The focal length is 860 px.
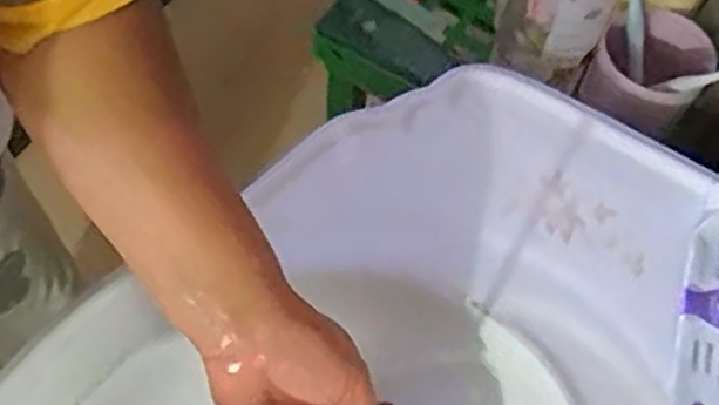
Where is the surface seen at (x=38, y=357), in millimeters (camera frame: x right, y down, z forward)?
(-198, 95, 517)

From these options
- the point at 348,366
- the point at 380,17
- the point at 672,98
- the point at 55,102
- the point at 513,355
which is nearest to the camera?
the point at 55,102

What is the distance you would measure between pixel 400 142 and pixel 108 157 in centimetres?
25.4

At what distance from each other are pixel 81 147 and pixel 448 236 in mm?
269

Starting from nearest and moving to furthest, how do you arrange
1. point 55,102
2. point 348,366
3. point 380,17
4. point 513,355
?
point 55,102, point 348,366, point 513,355, point 380,17

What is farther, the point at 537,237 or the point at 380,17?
the point at 380,17

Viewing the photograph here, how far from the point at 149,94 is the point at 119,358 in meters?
0.196

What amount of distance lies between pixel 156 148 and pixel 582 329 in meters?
0.305

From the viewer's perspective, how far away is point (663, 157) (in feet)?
1.995

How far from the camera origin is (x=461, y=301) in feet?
1.861

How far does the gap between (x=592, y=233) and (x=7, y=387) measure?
1.282 ft

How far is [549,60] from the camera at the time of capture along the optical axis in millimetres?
690

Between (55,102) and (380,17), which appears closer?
(55,102)

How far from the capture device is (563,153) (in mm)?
605

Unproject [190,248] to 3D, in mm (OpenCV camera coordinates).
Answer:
(-82, 22, 411)

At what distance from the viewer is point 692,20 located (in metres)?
0.701

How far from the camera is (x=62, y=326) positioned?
1.711 feet

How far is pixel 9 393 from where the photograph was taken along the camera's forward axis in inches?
20.09

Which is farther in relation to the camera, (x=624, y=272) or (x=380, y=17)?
(x=380, y=17)

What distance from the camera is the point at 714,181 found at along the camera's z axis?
1.940ft

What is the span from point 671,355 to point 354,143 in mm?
252

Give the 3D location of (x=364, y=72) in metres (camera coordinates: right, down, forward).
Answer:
(0.004, -0.112, 0.746)

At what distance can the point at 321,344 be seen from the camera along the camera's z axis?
43.1cm
